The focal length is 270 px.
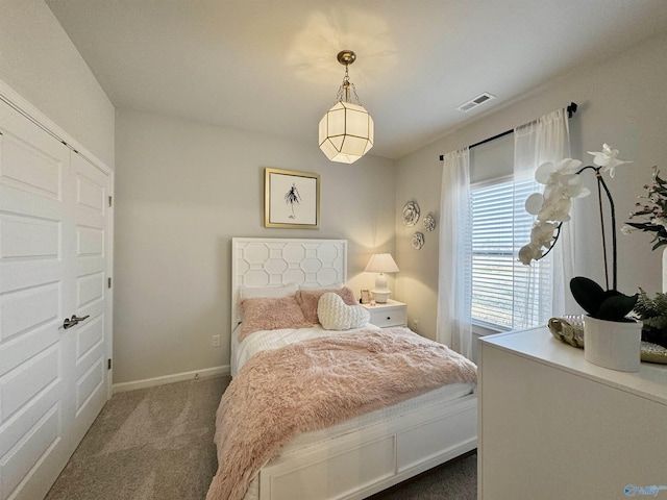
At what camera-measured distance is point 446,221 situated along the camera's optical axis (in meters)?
2.99

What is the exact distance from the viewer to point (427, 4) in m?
1.49

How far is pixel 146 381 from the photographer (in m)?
2.64

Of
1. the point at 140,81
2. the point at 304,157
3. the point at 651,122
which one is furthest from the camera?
the point at 304,157

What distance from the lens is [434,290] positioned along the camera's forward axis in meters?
3.30

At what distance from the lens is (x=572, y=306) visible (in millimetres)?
2016

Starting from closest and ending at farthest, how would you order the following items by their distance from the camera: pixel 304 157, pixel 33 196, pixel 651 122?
pixel 33 196 < pixel 651 122 < pixel 304 157

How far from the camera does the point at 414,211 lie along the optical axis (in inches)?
141

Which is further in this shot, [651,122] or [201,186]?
[201,186]

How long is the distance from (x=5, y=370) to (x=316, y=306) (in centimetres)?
205

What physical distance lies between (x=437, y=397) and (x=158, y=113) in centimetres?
345

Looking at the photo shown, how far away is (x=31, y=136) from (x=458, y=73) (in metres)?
2.71

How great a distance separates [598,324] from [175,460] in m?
2.33

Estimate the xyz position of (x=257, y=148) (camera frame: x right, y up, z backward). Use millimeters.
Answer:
(-878, 1181, -3100)

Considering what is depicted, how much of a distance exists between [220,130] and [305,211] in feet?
4.24

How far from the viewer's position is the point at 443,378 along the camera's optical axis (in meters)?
1.63

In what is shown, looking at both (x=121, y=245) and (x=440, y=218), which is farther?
(x=440, y=218)

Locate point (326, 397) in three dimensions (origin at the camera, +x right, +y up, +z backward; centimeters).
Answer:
(-3, -75, -135)

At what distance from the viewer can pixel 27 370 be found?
1.35m

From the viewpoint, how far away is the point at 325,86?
2.24 meters

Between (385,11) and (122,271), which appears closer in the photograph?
(385,11)

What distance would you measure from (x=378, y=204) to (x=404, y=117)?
1.31m

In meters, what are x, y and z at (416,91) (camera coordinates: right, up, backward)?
(0.71, 1.37, -2.29)
